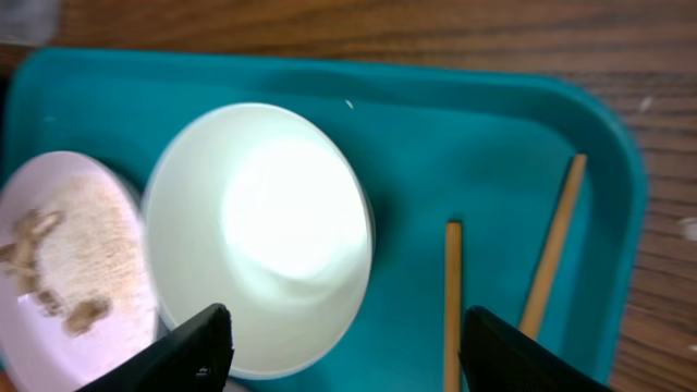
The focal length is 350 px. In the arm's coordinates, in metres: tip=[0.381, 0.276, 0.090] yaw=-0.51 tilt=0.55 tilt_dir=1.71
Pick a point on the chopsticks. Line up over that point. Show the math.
Chopsticks: at (452, 305)
Spot straight below the gripper: (408, 263)
Error right in the picture: about 0.022 m
Error up in the picture: about -0.019 m
Picture right, in the arm's axes = (cos(yaw), sin(yaw)) = (cos(-0.51), sin(-0.51)) = (0.873, -0.488)
Picture up, in the arm's axes = (-sin(yaw), cos(yaw)) = (0.488, 0.873)
Move = error right * picture right + error up * picture up = 0.022 * (0.873, -0.488) + (-0.019) * (0.488, 0.873) = (0.010, -0.027) m
Goal = tip + move = (0.381, 0.276) + (0.010, -0.027) = (0.391, 0.249) m
Distance to move = sqrt(0.010^2 + (-0.027)^2) = 0.029 m
Already lined up (within 0.02 m)? 0.029 >= 0.02, so no
